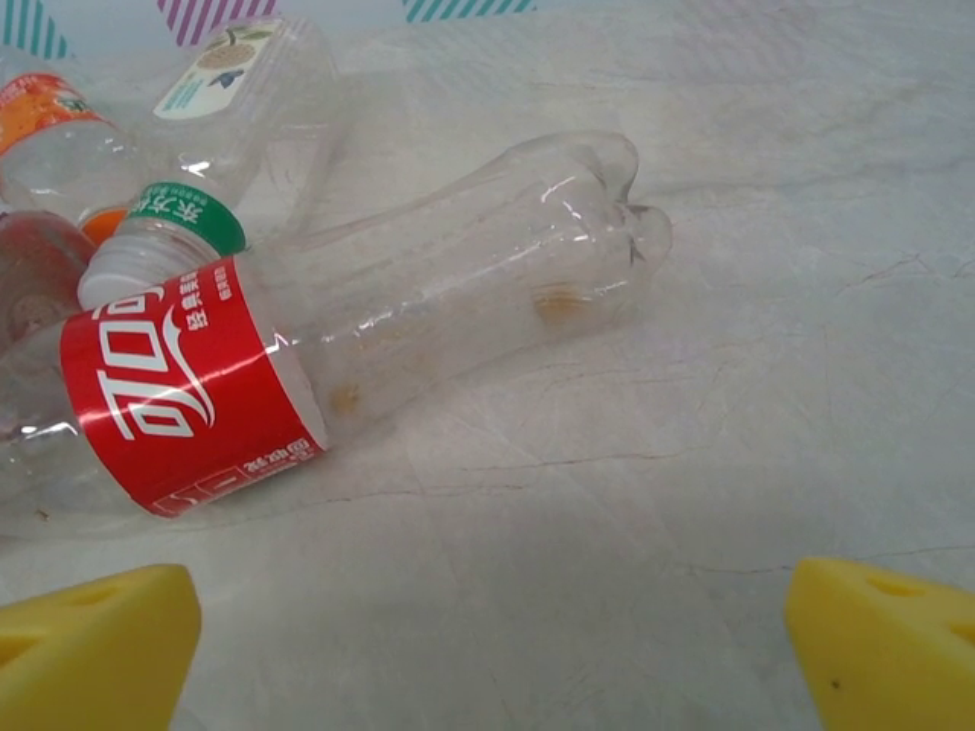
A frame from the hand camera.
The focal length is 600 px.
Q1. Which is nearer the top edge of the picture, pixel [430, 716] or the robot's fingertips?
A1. the robot's fingertips

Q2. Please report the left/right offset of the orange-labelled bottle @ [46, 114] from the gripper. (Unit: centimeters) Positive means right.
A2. -19

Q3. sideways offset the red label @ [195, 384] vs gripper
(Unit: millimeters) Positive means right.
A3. -69

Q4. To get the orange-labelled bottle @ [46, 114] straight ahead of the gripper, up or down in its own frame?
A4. up

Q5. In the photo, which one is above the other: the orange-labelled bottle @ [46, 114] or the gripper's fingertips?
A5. the orange-labelled bottle @ [46, 114]

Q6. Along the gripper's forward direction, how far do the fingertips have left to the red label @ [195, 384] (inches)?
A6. 2

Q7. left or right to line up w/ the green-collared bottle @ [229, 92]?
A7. left

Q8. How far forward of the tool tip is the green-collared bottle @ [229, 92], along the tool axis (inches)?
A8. 7

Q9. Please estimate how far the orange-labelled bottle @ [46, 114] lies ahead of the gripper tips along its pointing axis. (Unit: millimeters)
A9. 203

